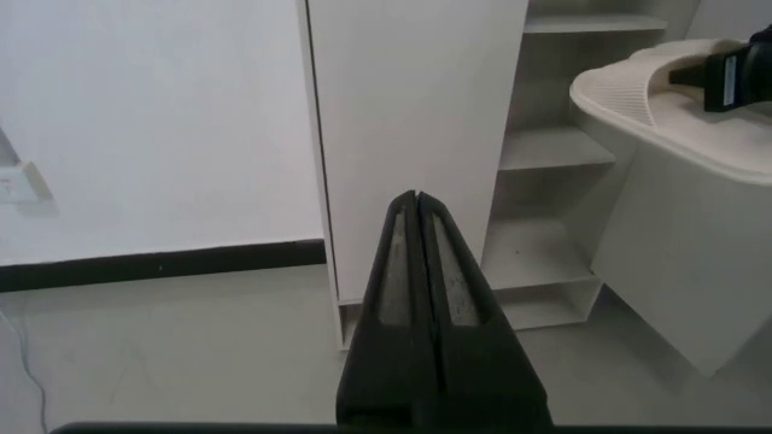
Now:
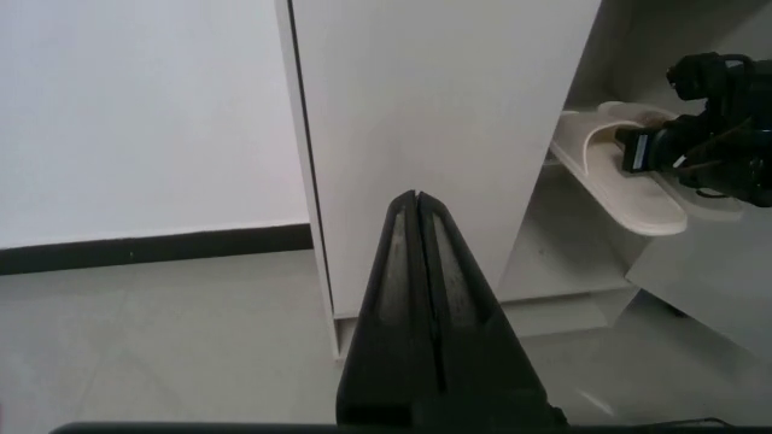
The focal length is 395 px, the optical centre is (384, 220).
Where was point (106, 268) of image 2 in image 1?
[138, 281]
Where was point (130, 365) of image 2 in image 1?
[160, 360]
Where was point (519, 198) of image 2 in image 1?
[485, 194]
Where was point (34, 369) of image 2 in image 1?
[75, 364]
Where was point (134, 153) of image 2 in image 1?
[175, 177]
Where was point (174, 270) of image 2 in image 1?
[198, 282]
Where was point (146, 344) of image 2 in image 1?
[174, 342]
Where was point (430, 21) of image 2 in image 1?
[410, 60]
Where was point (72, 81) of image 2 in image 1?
[135, 118]
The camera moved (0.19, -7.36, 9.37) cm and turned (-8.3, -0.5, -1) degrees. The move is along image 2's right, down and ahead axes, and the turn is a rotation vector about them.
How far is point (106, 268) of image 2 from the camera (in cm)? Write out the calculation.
Match in image 1: (138, 281)
Lens distortion: small
Without the rotation = (138, 281) rotated by (8.3, 0.5, 1) degrees = (145, 219)
Disparity in y = 219 − 268 = -49 px
Pixels from centre = 219 − 220 = -1 px
Depth = (focal length × move down − pixels from centre × move ahead) ÷ disparity = (395 × (-7.36) − (-1) × 9.37) ÷ (-49) = (-2907.2 − (-9.37)) ÷ (-49) = -2897.83 ÷ (-49) = 59.1 cm
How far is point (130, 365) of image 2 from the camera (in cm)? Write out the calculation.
Match in image 1: (160, 360)
Lens distortion: small
Without the rotation = (160, 360) rotated by (8.3, 0.5, 1) degrees = (171, 294)
Disparity in y = 294 − 365 = -71 px
Pixels from centre = 294 − 220 = 74 px
Depth = (focal length × move down − pixels from centre × move ahead) ÷ disparity = (395 × (-7.36) − 74 × 9.37) ÷ (-71) = (-2907.2 − 693.38) ÷ (-71) = -3600.58 ÷ (-71) = 50.7 cm
